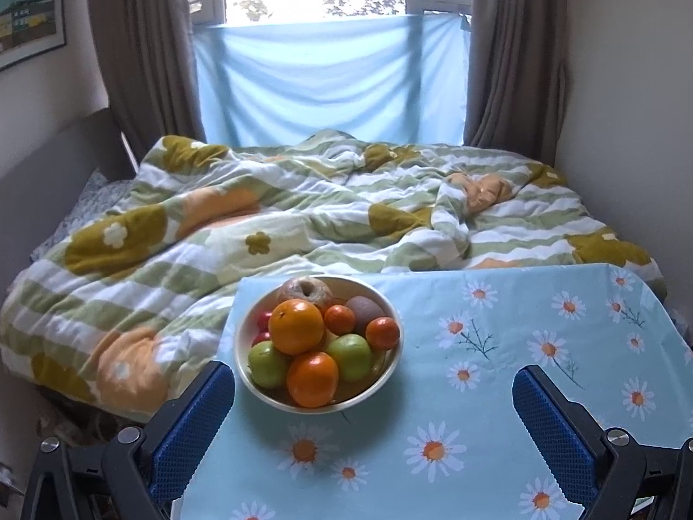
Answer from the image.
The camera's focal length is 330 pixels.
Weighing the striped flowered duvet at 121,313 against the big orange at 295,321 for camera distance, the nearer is the big orange.
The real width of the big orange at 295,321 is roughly 2.2 in.
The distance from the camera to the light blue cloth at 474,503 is 10.0 in.
